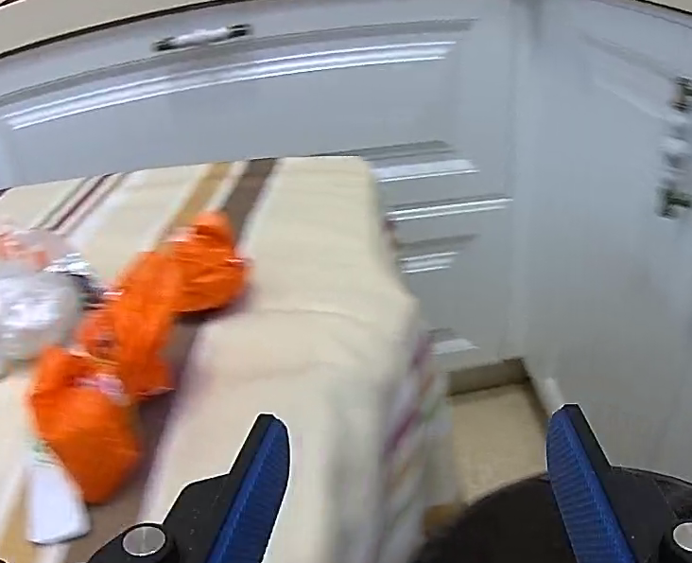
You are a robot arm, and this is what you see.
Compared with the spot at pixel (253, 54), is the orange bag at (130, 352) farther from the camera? no
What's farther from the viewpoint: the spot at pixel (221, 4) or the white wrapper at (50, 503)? The spot at pixel (221, 4), by depth.
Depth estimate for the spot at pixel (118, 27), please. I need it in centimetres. Depth: 62.9cm.
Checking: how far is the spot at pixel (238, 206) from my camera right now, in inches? I'd say 15.5in.
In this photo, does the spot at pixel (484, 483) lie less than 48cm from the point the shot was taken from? no
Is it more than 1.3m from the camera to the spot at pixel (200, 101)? no
